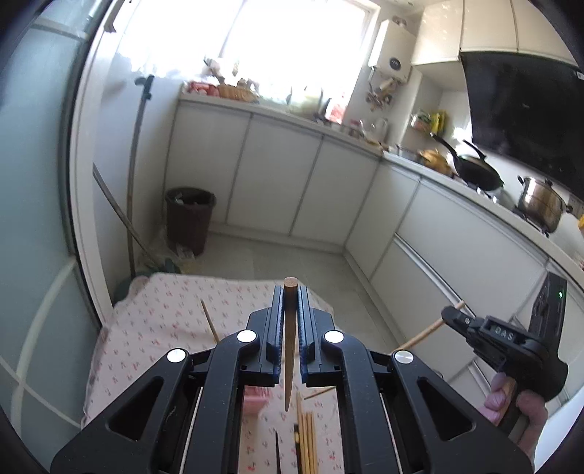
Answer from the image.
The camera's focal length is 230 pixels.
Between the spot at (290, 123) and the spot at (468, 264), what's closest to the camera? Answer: The closer one is the spot at (468, 264).
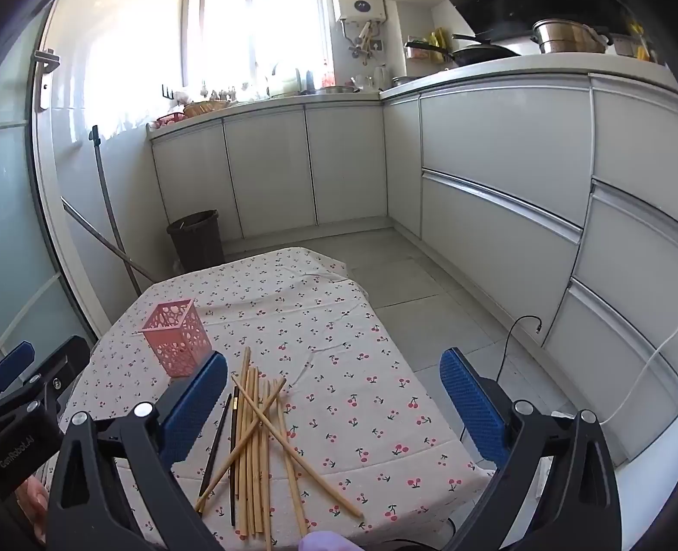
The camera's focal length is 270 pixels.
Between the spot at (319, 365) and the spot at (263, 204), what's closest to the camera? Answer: The closer one is the spot at (319, 365).
